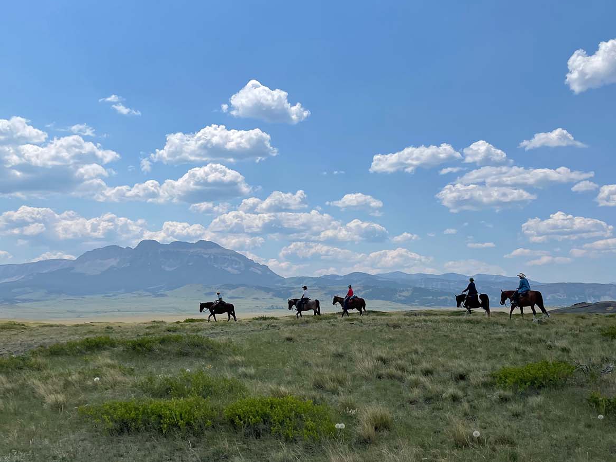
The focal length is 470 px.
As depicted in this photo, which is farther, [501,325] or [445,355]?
[501,325]

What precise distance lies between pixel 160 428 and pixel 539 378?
32.8 feet

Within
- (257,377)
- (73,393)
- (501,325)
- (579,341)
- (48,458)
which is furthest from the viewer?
(501,325)

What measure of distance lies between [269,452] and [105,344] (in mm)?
18504

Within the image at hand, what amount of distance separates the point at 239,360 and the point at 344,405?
29.0ft

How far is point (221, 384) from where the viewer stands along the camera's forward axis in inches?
553

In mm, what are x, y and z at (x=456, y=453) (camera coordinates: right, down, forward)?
(2684, 4033, 8530)

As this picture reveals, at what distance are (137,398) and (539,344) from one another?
56.5 ft

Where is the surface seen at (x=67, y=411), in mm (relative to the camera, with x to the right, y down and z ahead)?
(-6258, 4717, 12026)

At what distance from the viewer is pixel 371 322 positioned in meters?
36.6

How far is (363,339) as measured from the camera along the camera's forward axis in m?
26.2

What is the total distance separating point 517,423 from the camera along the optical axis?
400 inches

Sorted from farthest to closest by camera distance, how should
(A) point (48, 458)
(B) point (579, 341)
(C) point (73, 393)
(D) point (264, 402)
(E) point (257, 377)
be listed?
(B) point (579, 341) → (E) point (257, 377) → (C) point (73, 393) → (D) point (264, 402) → (A) point (48, 458)

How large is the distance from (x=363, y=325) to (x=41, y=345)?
21577 millimetres

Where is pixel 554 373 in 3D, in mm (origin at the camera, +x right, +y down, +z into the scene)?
(6840, 3995, 13213)

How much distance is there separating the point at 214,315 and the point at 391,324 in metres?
25.7

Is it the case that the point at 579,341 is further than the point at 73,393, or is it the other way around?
the point at 579,341

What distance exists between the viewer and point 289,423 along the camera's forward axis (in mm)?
10071

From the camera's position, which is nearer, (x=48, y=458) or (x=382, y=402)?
(x=48, y=458)

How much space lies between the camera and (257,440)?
966cm

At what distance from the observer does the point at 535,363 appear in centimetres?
1446

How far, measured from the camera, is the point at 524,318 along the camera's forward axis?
3600cm

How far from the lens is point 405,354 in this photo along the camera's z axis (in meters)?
19.8
